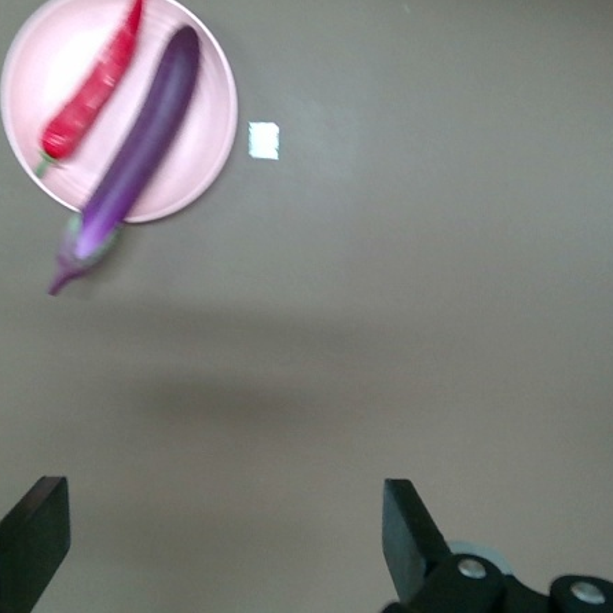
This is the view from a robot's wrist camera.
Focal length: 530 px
Input: What would it take, sideways and vertically, for the arm to point at the purple eggplant located at x=94, y=228? Use a full sentence.
Output: The in-plane displacement between the gripper axis and the purple eggplant located at x=94, y=228 amounts to 128 mm left and 88 mm up.
Input: Forward distance along the gripper's pointing direction, fingertips to the small pale scrap located at x=261, y=132? Use a full sentence.
Output: The approach depth from the fingertips to the small pale scrap located at x=261, y=132 is about 341 mm.
Input: what in-plane offset gets the end effector aligned with the pink plate located at x=54, y=48 in the wrist cam view
Use a full sentence.
Output: The alignment correction needed for the pink plate located at x=54, y=48 in the gripper's own frame is 170 mm left and 244 mm up.
Input: If the hand keeps moving straight where it points, how far until the fingertips are level with the pink plate located at x=54, y=48? Use a full sentence.
Output: Along where the gripper points, the separation between its tips and the pink plate located at x=54, y=48 is 318 mm.
Input: Are my fingertips within 940 mm of the red chili located at x=66, y=131? True or false?
Output: True.
